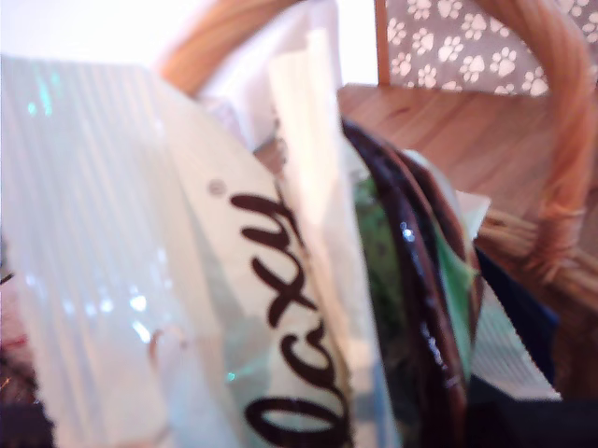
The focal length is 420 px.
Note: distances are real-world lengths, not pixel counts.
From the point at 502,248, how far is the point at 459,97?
1.388 ft

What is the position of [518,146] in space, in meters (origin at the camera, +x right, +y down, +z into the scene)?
(0.223, -0.087, 0.445)

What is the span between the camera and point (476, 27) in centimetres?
51.4

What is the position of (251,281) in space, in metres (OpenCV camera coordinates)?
(-0.009, 0.009, 0.074)

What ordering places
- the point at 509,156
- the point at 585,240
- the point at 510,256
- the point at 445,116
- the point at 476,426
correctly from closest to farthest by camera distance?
the point at 476,426 → the point at 510,256 → the point at 585,240 → the point at 509,156 → the point at 445,116

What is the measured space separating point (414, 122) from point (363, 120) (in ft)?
0.252

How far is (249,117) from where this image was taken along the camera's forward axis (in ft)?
1.959

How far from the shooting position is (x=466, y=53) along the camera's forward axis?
539mm

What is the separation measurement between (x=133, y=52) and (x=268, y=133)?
213 mm

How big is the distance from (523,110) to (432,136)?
0.344 feet

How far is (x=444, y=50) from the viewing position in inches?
21.90

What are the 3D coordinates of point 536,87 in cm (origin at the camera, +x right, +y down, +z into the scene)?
(27.3, -16.8, 50.1)

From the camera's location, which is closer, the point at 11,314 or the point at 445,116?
the point at 11,314

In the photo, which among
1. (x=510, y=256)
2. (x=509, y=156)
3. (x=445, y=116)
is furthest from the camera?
(x=445, y=116)

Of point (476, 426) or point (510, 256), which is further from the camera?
point (510, 256)

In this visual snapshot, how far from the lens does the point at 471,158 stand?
452 millimetres

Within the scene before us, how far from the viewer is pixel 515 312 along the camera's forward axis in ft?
0.443

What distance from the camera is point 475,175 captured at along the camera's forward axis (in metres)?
0.429

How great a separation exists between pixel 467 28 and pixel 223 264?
55.5cm

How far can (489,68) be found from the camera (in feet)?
1.733

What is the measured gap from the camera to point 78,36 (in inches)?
17.56

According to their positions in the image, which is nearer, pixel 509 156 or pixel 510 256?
pixel 510 256
